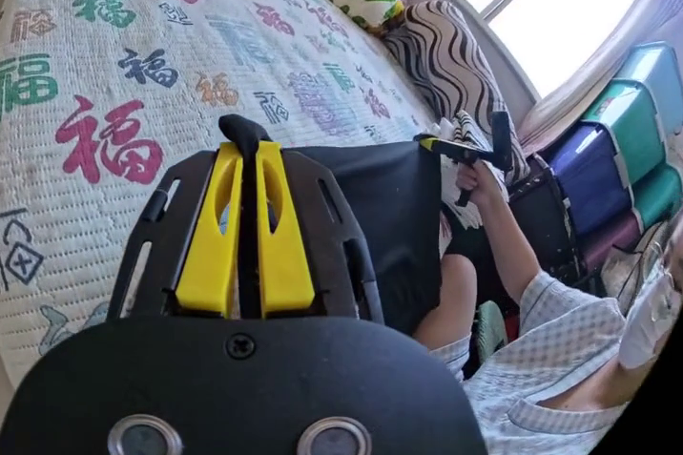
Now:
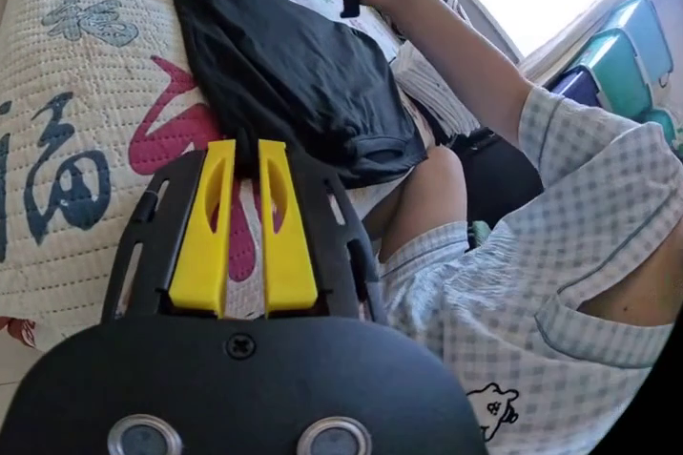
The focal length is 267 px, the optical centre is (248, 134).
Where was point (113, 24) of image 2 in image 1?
hidden
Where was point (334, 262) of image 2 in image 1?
on the gripper
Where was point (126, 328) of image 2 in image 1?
on the gripper
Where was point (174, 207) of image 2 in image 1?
on the gripper
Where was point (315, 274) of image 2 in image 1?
on the gripper
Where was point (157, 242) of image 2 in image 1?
on the gripper
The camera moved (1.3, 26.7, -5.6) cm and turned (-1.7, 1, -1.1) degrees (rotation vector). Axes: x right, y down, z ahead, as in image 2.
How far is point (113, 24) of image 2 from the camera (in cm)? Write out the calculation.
Same point in image 1: hidden, so can't triangulate
Depth ~ 21.3 cm
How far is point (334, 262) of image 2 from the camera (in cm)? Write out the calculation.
Same point in image 1: it moves with the camera, so can't triangulate
Depth ~ 6.7 cm
